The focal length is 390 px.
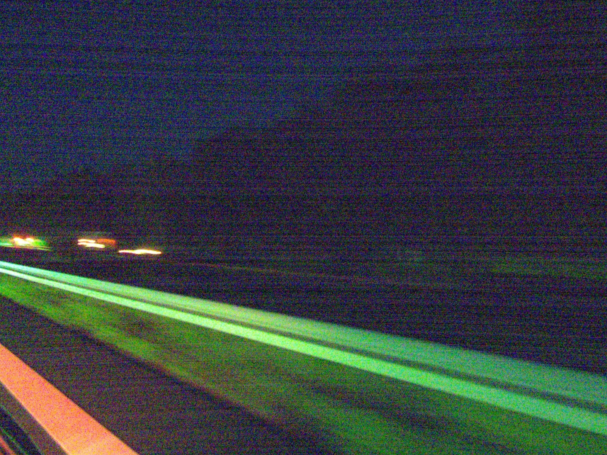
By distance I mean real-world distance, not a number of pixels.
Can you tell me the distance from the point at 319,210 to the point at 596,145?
757 inches

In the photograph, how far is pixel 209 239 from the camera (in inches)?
1689

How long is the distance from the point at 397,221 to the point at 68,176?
242 feet

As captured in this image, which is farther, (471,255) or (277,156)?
(277,156)

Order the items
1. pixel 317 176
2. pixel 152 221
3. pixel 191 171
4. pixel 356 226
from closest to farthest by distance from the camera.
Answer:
pixel 356 226 → pixel 317 176 → pixel 191 171 → pixel 152 221

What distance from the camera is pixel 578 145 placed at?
2071 cm

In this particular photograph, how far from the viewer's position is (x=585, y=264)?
1780cm

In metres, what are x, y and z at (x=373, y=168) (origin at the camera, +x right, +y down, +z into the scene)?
(5.56, -4.63, 30.81)

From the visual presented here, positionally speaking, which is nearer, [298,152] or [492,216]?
[492,216]

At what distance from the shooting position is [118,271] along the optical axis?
9725mm

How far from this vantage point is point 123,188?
205 feet

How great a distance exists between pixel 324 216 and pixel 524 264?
655 inches

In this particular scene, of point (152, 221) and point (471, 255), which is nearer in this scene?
point (471, 255)

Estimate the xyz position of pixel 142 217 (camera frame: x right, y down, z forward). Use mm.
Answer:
(-22749, -1356, 54694)

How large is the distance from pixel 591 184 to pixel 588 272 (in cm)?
630

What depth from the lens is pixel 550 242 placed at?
2142 cm

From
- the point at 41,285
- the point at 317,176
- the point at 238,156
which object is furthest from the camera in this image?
the point at 238,156

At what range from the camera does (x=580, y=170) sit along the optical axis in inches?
835

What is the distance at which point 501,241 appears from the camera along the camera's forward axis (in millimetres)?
23254

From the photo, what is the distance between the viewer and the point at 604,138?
72.2ft

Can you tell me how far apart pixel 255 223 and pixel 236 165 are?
7.51 metres

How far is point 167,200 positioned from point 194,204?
30.8 feet

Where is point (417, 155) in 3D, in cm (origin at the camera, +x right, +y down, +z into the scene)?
(821, -500, 2757)
